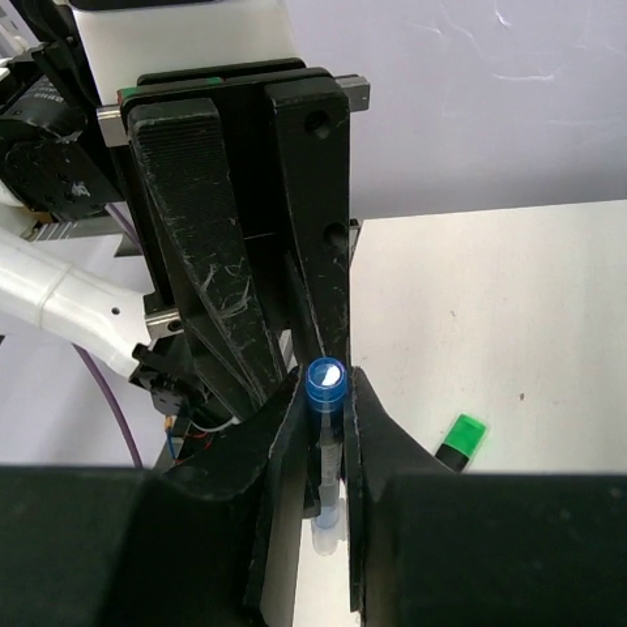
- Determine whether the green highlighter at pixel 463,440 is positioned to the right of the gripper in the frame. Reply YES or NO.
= YES
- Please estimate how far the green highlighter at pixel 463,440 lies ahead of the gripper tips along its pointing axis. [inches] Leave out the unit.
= 4.7
